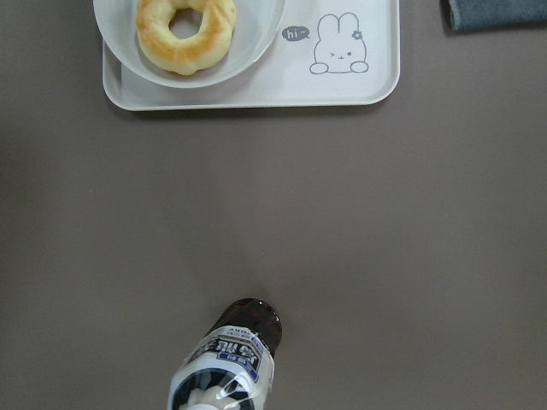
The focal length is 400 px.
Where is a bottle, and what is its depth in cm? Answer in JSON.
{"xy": [226, 375], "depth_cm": 23.9}
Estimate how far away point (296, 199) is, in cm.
40.7
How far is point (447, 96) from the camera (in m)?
0.397
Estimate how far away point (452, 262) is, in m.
0.393
